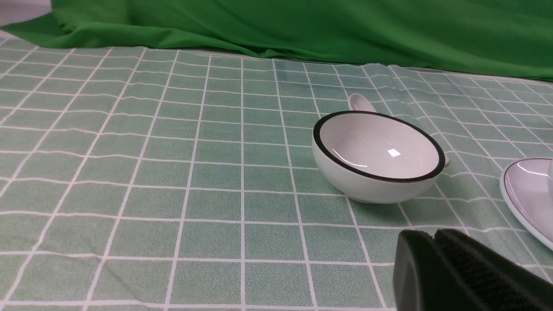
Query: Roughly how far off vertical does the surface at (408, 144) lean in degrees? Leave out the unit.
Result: 42
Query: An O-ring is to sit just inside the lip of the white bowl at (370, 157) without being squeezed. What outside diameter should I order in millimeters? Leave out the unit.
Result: 106
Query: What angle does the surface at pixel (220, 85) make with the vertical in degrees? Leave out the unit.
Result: 90
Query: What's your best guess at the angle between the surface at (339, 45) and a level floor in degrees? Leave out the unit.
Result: 63
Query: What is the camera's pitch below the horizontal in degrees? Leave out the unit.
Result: 34
